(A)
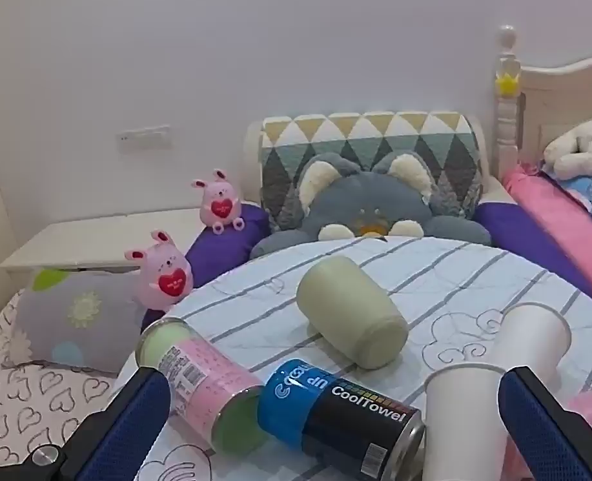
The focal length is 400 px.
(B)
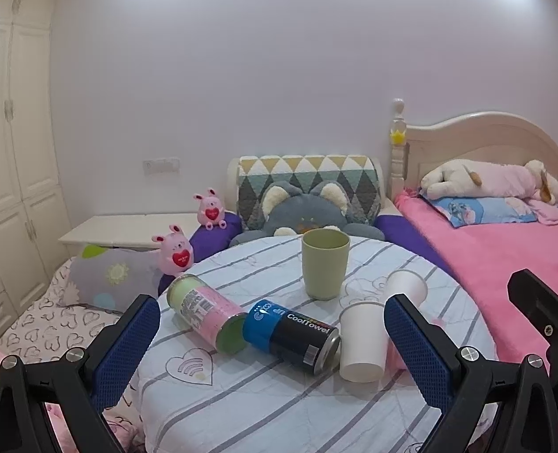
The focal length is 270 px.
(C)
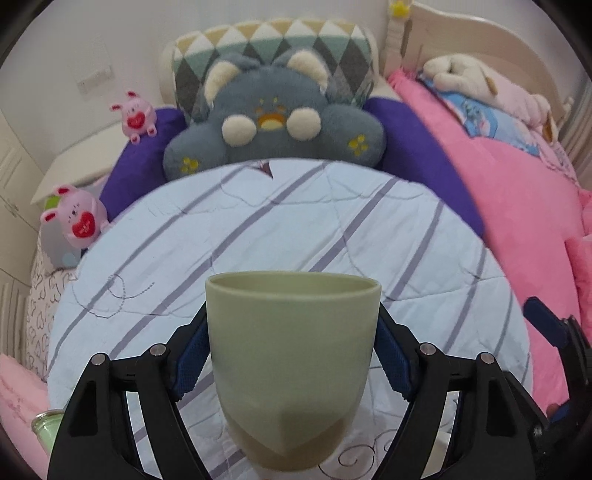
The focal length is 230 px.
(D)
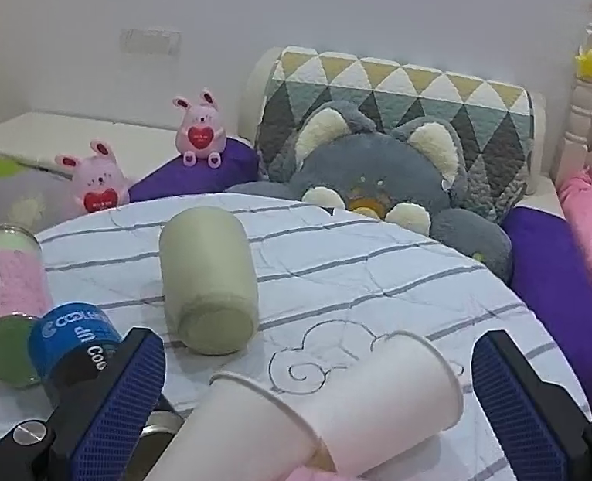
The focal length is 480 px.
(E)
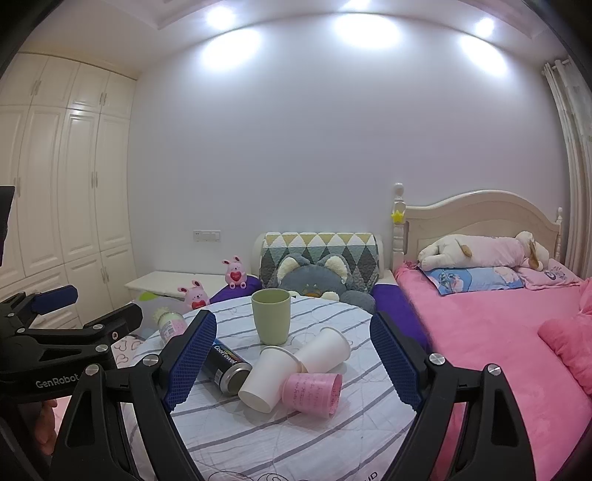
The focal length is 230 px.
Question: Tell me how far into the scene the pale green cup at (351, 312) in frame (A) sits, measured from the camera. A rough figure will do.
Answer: I'd estimate 35 cm.

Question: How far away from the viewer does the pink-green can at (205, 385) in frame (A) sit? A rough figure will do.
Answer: It's roughly 28 cm from the lens.

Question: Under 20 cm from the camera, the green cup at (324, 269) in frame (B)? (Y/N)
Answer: N

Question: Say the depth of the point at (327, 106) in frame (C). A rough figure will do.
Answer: Depth: 56 cm.

